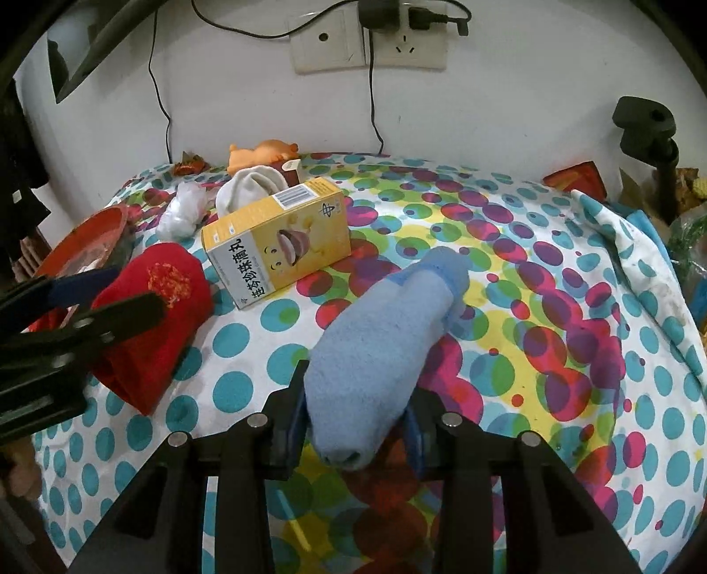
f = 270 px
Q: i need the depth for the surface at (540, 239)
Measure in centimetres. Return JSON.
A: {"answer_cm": 18.4}
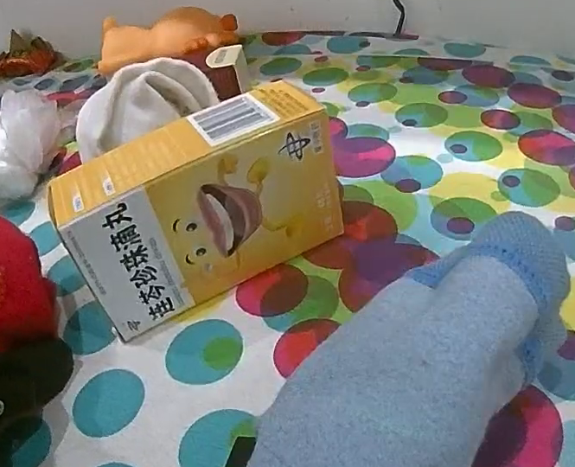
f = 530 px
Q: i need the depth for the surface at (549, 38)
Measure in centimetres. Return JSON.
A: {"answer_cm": 27.6}
